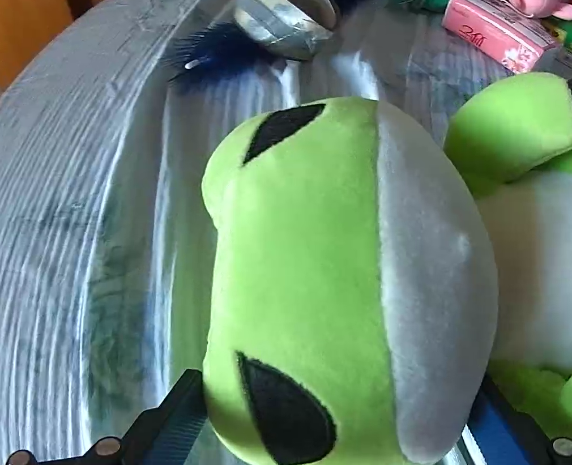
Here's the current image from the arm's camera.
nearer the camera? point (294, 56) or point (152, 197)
point (152, 197)
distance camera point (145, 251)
~18.0 cm
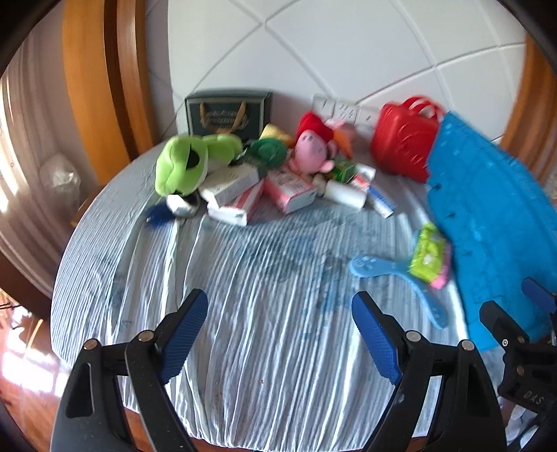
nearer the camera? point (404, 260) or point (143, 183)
point (404, 260)
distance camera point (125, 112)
~59.0 cm
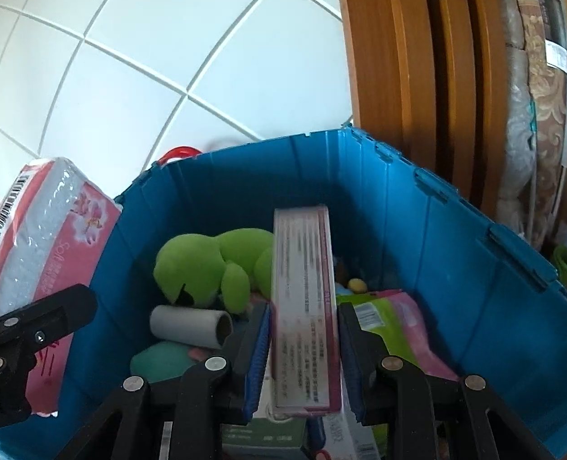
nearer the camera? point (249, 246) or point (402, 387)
point (402, 387)
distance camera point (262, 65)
~62.9 cm
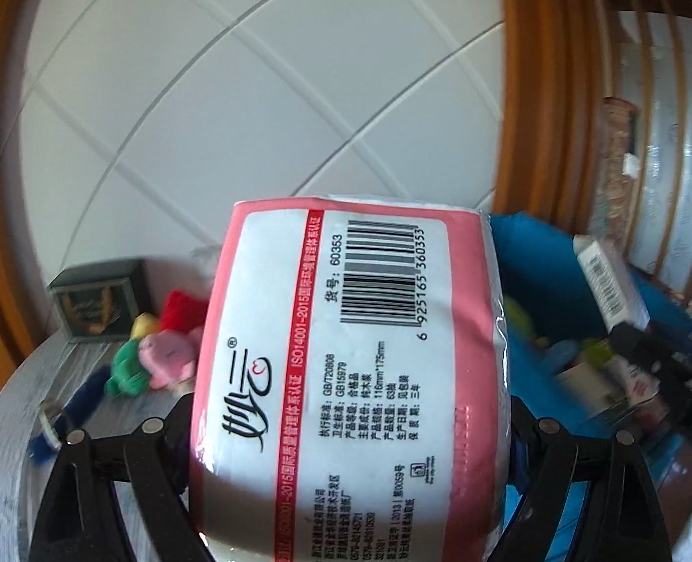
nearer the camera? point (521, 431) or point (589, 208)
point (521, 431)
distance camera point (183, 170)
~58.7 cm
